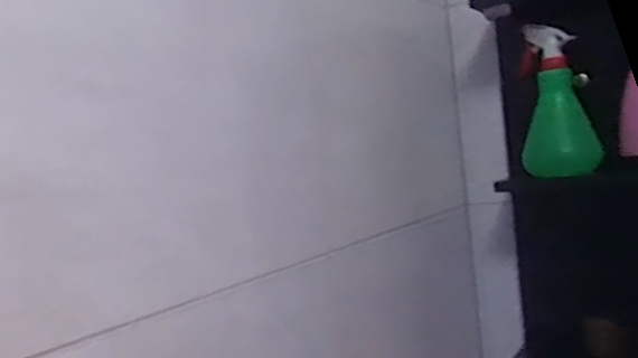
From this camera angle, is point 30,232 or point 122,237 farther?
point 122,237

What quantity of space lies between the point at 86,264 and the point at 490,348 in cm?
70.0

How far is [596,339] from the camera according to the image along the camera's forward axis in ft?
2.968

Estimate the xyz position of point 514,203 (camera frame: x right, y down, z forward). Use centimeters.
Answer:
(26.0, 3.2, 85.3)

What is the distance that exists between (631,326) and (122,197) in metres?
0.729

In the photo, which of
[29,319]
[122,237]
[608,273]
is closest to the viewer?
[29,319]

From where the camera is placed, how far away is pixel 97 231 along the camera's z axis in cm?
41.9

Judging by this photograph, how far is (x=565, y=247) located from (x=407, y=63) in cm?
34.4

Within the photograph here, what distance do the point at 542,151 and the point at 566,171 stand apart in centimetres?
4.8

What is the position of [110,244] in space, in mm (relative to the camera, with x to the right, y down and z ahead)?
(-140, 44, 430)

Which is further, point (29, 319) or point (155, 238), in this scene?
point (155, 238)

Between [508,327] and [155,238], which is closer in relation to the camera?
[155,238]

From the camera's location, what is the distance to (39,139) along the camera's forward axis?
0.395 m

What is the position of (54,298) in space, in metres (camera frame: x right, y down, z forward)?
(-0.161, 0.073, 0.390)

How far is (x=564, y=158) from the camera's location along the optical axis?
824 mm

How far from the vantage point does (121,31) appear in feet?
1.447

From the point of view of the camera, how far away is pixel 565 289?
883 millimetres

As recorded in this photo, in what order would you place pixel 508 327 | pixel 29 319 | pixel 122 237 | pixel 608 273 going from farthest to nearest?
1. pixel 508 327
2. pixel 608 273
3. pixel 122 237
4. pixel 29 319

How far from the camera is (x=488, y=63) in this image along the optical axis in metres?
0.930

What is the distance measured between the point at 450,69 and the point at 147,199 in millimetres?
613

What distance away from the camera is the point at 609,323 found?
88.4cm

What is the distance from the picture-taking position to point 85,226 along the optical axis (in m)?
0.410
